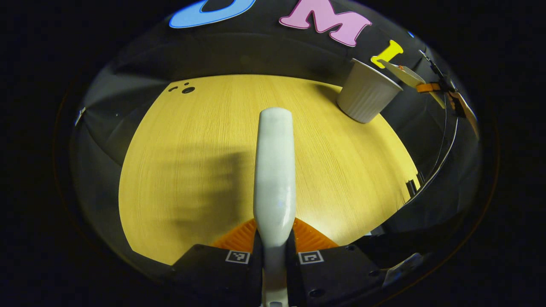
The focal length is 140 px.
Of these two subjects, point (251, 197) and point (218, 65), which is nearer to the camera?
point (251, 197)

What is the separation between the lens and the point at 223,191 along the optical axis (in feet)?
0.775

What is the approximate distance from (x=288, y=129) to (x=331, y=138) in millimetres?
267

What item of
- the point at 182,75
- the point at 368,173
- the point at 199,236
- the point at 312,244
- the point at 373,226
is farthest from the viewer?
the point at 182,75

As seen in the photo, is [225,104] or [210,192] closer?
[210,192]

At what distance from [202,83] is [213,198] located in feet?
1.600

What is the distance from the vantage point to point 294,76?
0.531m

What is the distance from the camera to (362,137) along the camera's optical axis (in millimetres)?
384

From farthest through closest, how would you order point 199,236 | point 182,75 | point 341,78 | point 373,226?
point 341,78 → point 182,75 → point 373,226 → point 199,236

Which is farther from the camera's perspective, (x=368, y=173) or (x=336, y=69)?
(x=336, y=69)

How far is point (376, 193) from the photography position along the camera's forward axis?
27.8cm

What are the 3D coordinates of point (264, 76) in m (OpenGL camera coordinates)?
(-0.033, 0.387, -0.494)

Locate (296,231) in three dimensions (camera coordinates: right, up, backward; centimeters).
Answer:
(2.2, -7.8, -10.6)

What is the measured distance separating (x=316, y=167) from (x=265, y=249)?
0.238m

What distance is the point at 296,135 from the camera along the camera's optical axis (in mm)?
336

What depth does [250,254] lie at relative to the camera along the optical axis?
66 mm

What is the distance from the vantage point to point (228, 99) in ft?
1.233

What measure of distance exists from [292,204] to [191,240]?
0.219 metres

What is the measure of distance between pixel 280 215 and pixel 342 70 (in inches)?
28.01

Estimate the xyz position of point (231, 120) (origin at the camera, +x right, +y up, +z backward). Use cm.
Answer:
(-10.6, 10.7, -33.2)

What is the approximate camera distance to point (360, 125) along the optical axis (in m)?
0.422

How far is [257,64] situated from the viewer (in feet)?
1.438

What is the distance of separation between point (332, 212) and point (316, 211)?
3.9cm
